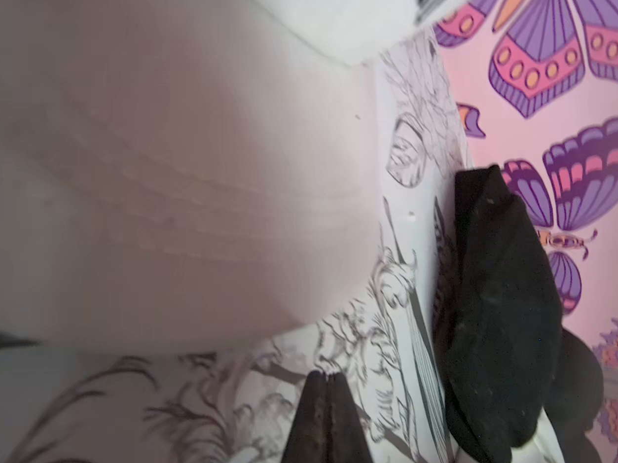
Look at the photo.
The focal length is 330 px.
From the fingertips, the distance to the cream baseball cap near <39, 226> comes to 79 mm.
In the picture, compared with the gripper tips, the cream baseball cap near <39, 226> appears higher.
